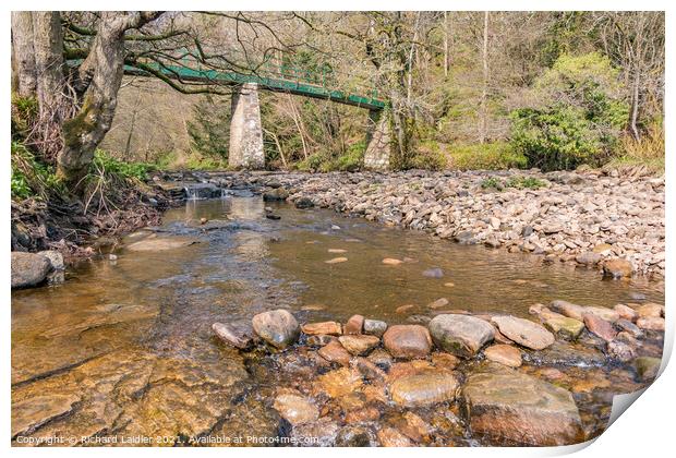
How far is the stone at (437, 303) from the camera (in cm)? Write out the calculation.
Endpoints: (428, 306), (448, 301)
True size ≈ 15.8 cm
Size in the image = √((448 − 428)² + (306 − 301)²) = 21 px
Focal length ≈ 420 px
Depth = focal length × true size ÷ size in the image = 420 × 15.8 ÷ 21 = 316.0 cm
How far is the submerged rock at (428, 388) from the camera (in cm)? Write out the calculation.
Endpoints: (389, 393), (459, 384)
True size ≈ 32.8 cm
Size in the image = √((459 − 389)² + (393 − 384)²) = 71 px
Depth = focal length × true size ÷ size in the image = 420 × 32.8 ÷ 71 = 194.0 cm
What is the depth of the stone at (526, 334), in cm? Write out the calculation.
Endpoints: (490, 319), (554, 342)
True size ≈ 39.7 cm
Size in the image = √((554 − 490)² + (342 − 319)²) = 68 px
Depth = focal length × true size ÷ size in the image = 420 × 39.7 ÷ 68 = 245.2 cm
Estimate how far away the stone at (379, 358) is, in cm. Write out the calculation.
Endpoints: (371, 351), (390, 366)
True size ≈ 13.1 cm
Size in the image = √((390 − 371)² + (366 − 351)²) = 24 px
Depth = focal length × true size ÷ size in the image = 420 × 13.1 ÷ 24 = 229.2 cm
